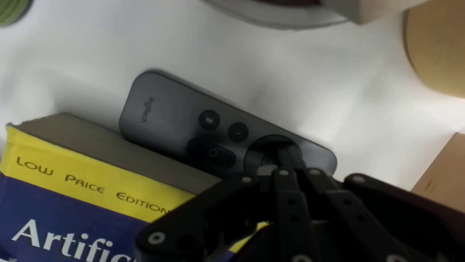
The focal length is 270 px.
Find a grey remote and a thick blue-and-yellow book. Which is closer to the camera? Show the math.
Grey remote: pixel (176, 121), depth ≈ 16.4 cm
Thick blue-and-yellow book: pixel (89, 186), depth ≈ 13.2 cm
Comparison: 13.2 < 16.4
Answer: thick blue-and-yellow book
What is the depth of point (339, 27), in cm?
16.1
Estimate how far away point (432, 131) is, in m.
0.184
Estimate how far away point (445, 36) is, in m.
0.135
